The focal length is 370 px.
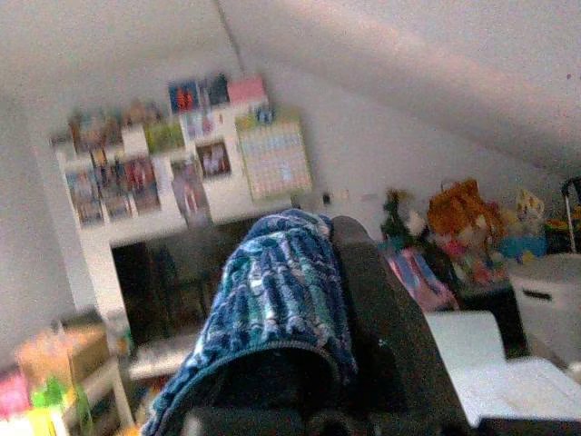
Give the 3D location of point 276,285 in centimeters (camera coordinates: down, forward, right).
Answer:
(1.2, 6.3, -0.2)

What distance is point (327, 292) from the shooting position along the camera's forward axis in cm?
6.4

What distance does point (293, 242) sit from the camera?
2.82 inches

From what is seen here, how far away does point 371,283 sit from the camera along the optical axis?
2.65 inches

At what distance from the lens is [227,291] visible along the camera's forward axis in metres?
0.065

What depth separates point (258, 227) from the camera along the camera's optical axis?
8.3 cm

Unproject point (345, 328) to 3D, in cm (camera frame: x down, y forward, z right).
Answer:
(1.9, 6.1, 0.9)

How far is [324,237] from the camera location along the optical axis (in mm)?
78

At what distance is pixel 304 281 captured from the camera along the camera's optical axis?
0.211 ft

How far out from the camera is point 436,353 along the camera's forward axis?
0.065 meters

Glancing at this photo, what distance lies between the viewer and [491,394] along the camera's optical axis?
1.999ft
